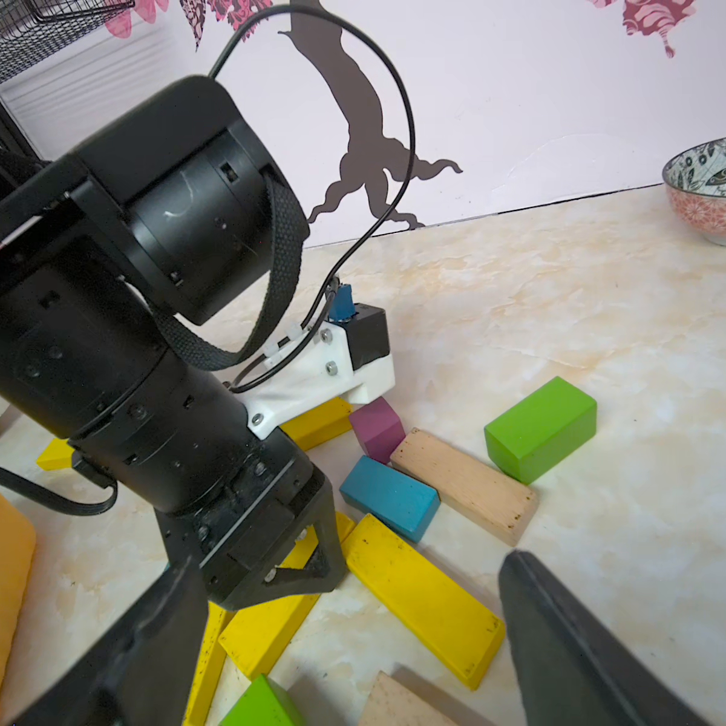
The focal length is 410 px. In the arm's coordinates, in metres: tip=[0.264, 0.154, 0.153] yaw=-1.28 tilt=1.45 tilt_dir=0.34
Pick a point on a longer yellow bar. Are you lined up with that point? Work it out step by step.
Longer yellow bar: pixel (420, 597)
Going straight down, the gripper lands: below the image
Offset right in the image ≈ -0.007 m
Offset up in the image ≈ 0.056 m
Image right, in the arm's axes = (cos(yaw), sin(yaw)) = (cos(-1.28), sin(-1.28)) = (0.287, -0.958)
Image up, in the arm's axes = (-sin(yaw), cos(yaw)) = (0.958, 0.287)
Move = offset right · image right + offset up · image up = -0.007 · (0.287, -0.958) + 0.056 · (0.958, 0.287) = (0.052, 0.023) m
New position = tip + move = (0.264, 0.154) + (0.052, 0.023) = (0.316, 0.177) m
Length of the move = √(0.052² + 0.023²) = 0.057 m
Lined up (within 0.02 m)? 0.057 ≥ 0.02, so no
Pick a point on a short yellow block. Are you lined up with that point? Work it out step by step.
Short yellow block: pixel (268, 624)
Going straight down, the gripper lands: below the image
Offset right in the image ≈ -0.092 m
Offset up in the image ≈ 0.053 m
Image right, in the arm's axes = (cos(yaw), sin(yaw)) = (cos(-1.28), sin(-1.28)) = (0.287, -0.958)
Image up, in the arm's axes = (-sin(yaw), cos(yaw)) = (0.958, 0.287)
Move = offset right · image right + offset up · image up = -0.092 · (0.287, -0.958) + 0.053 · (0.958, 0.287) = (0.024, 0.103) m
New position = tip + move = (0.264, 0.154) + (0.024, 0.103) = (0.288, 0.257) m
Length of the move = √(0.024² + 0.103²) = 0.106 m
Lined up (within 0.02 m)? 0.106 ≥ 0.02, so no
